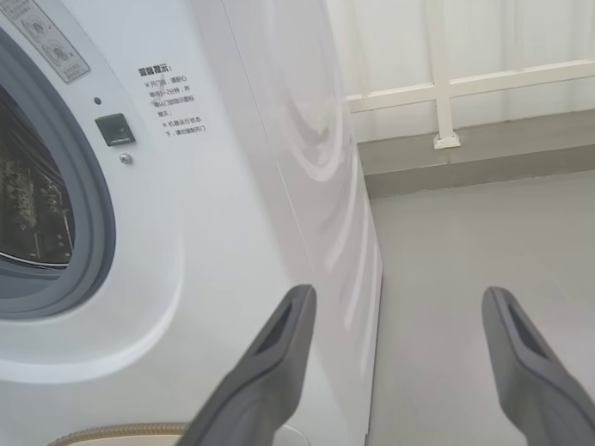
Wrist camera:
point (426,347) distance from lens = 65.8 cm
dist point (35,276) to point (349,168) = 41.5 cm
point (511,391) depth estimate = 7.6 cm
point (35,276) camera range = 52.7 cm
